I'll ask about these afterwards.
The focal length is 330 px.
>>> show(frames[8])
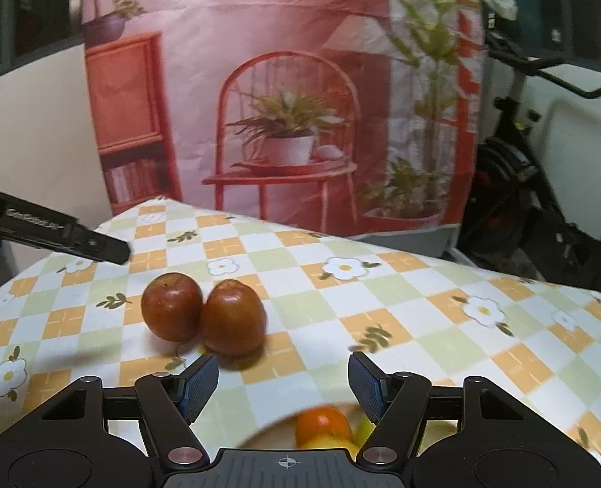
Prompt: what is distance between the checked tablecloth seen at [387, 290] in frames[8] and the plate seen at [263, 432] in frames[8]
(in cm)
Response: 23.0

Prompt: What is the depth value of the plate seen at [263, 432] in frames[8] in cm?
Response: 18.6

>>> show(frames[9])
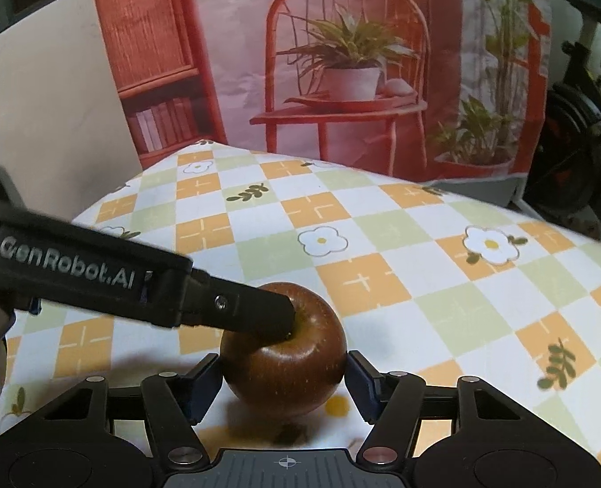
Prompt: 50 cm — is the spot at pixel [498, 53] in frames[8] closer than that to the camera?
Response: No

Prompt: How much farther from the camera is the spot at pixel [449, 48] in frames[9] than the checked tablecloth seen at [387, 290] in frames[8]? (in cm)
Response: 32.4

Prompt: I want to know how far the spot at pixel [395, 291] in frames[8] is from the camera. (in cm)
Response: 36.8

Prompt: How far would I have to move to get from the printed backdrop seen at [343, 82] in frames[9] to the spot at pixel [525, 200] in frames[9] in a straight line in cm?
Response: 90.3

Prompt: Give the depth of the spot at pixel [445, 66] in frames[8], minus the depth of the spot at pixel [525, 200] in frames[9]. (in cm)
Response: -17.7

